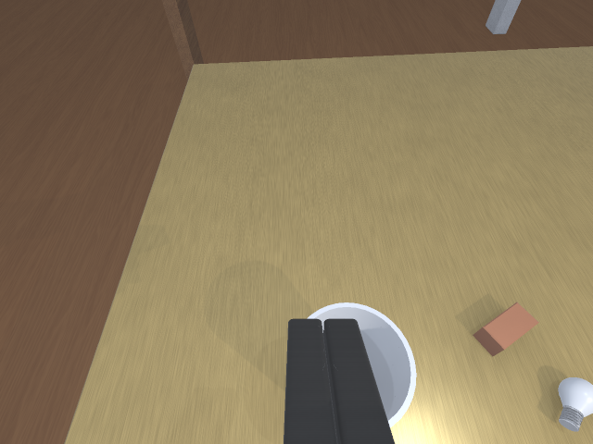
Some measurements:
| point (364, 141) distance to camera | 0.453m |
| the block seen at (505, 329) distance to camera | 0.266m |
| the bulb seen at (575, 401) distance to camera | 0.236m |
| point (207, 49) distance to camera | 2.225m |
| point (549, 266) distance to camera | 0.325m |
| point (110, 215) distance to camera | 1.331m |
| which nearer point (131, 191) or point (343, 233) | point (343, 233) |
| measured depth of point (273, 159) | 0.437m |
